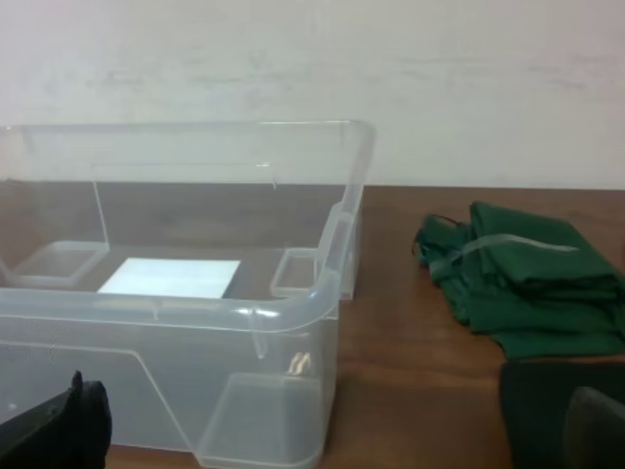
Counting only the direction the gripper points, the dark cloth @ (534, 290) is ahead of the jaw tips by 225mm.
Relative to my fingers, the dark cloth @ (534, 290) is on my right.
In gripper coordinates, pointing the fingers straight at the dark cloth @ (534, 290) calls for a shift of 143mm to the right and 93mm down.
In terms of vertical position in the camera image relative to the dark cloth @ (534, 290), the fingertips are further down.
